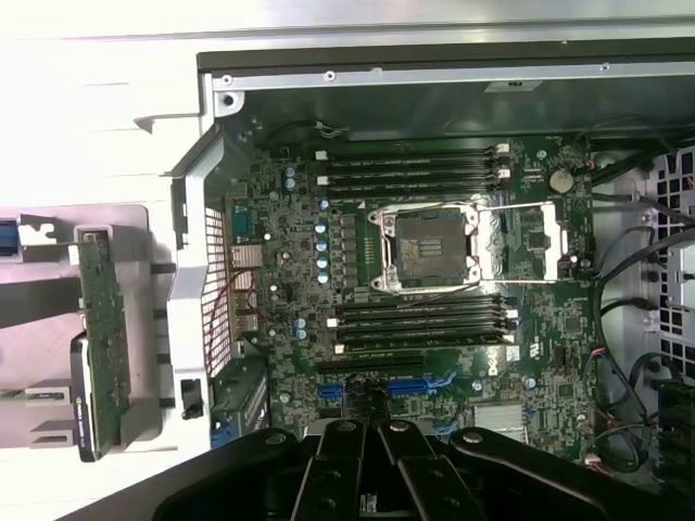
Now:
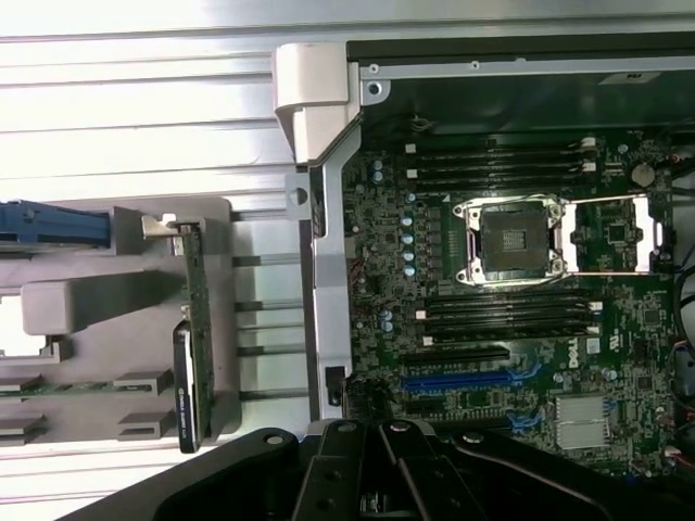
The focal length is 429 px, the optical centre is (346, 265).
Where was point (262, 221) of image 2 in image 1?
hidden
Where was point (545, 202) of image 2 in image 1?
[462, 208]
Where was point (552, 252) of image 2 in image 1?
[469, 259]
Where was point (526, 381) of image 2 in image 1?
[441, 389]
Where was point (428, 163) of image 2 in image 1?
[341, 170]
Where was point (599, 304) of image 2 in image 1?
[515, 311]
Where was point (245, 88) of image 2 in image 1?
hidden
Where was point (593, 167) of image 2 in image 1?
[507, 174]
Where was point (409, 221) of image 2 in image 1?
[323, 228]
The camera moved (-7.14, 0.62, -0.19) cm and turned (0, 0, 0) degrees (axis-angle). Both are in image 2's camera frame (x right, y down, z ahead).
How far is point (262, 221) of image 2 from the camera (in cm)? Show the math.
Match in image 1: hidden, so can't triangulate
Estimated depth ≈ 37.5 cm
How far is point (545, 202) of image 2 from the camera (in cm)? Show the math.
Match in image 1: (462, 208)
Lens distortion: small
Without the rotation = (462, 208) rotated by (0, 0, 0) degrees = (462, 208)
Disparity in x = 462 - 545 = -83 px
Pixels from centre = 462 - 346 = 116 px
Depth = (focal length · move right - pixels from centre · move ahead) / disparity = (429 · (-7.14) - 116 · (-0.19)) / (-83) = (-3063.06 - (-22.04)) / (-83) = -3041.02 / (-83) = 36.6 cm
